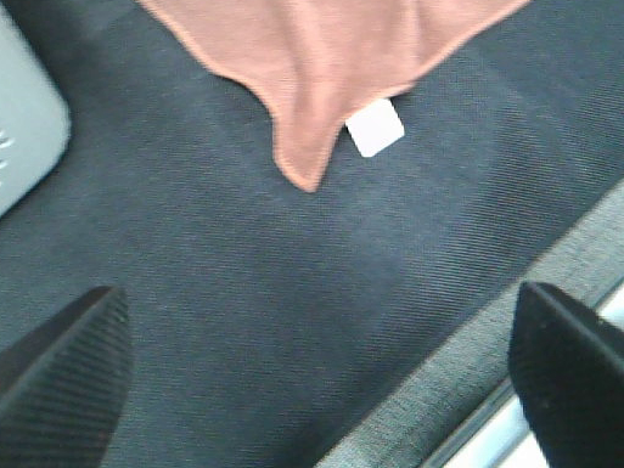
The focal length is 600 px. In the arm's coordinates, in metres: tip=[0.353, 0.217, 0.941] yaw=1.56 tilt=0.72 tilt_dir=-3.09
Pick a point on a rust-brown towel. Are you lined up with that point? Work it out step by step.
Rust-brown towel: pixel (320, 6)
Spot straight below the gripper: (329, 368)
Gap right in the image ~ -0.008 m
Gap up in the image ~ 0.234 m
Image right, in the arm's axes = (cos(yaw), sin(yaw)) = (cos(1.56), sin(1.56)) = (0.011, 1.000)
Image up, in the arm's axes = (-sin(yaw), cos(yaw)) = (-1.000, 0.011)
Move = gap right * image right + gap up * image up = -0.008 * (0.011, 1.000) + 0.234 * (-1.000, 0.011) = (-0.234, -0.005) m
New position = tip + move = (0.353, 0.217) + (-0.234, -0.005) = (0.119, 0.212) m
Length of the move = sqrt((-0.234)**2 + (-0.005)**2) = 0.234 m
Lined up (within 0.02 m)? 0.234 >= 0.02, so no
